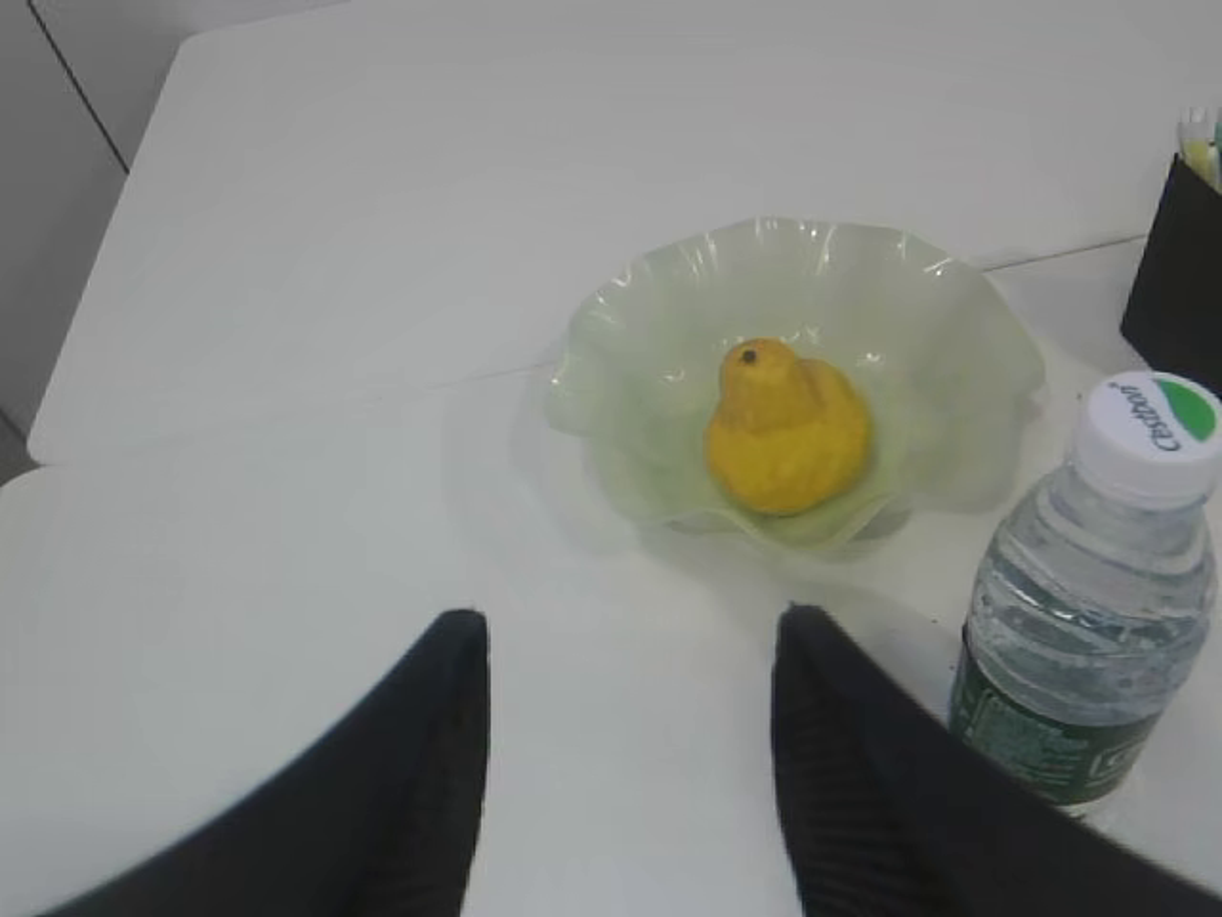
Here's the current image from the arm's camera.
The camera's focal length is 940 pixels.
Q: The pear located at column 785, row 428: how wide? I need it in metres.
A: 0.069 metres.
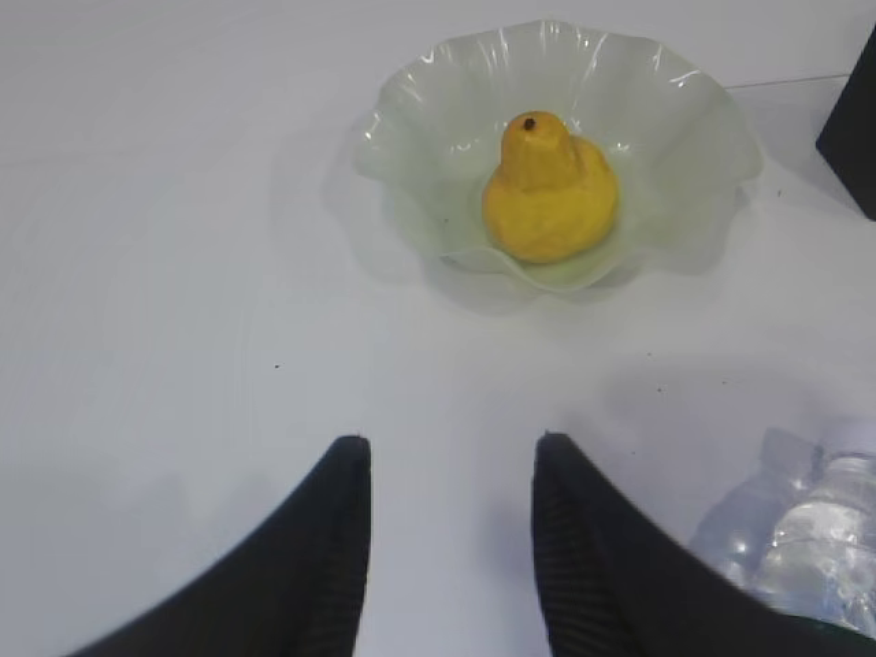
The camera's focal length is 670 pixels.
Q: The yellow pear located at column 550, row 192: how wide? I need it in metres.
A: 0.069 metres.
